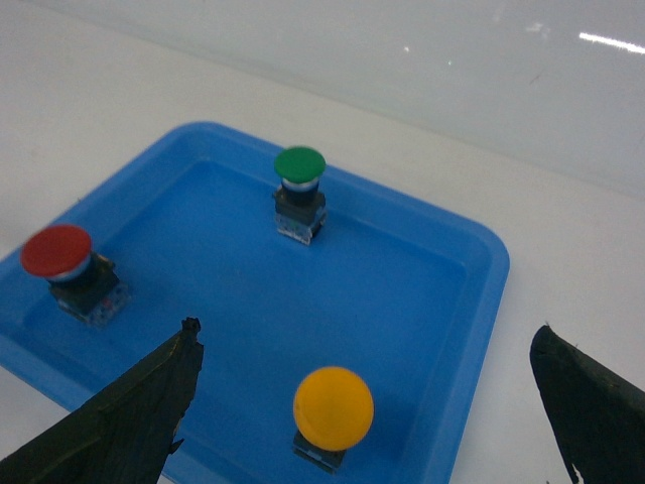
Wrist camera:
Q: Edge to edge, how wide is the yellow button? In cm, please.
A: The physical width of the yellow button comes out to 3.8 centimeters.
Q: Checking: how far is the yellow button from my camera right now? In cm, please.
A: The yellow button appears at a camera distance of 18.8 centimeters.
